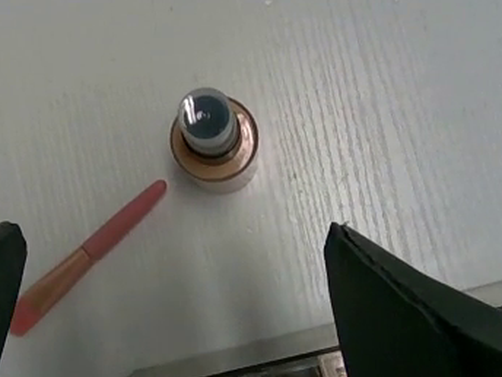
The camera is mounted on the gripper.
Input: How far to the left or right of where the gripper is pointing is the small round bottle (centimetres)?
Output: 1.2 cm to the right
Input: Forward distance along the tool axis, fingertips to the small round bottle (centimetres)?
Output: 5.0 cm
